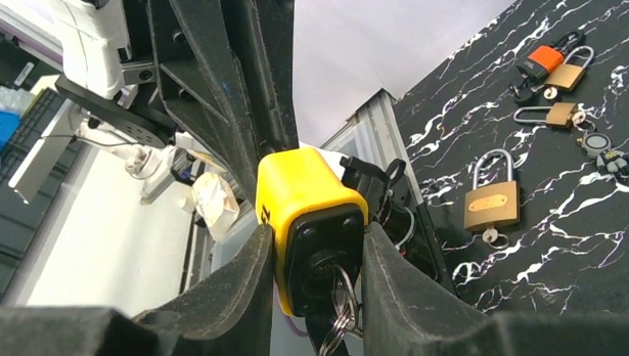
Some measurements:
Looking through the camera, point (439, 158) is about 0.6 metres away.
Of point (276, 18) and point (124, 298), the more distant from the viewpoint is point (124, 298).
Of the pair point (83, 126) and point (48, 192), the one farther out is point (48, 192).
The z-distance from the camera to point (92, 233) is 2.5 metres.
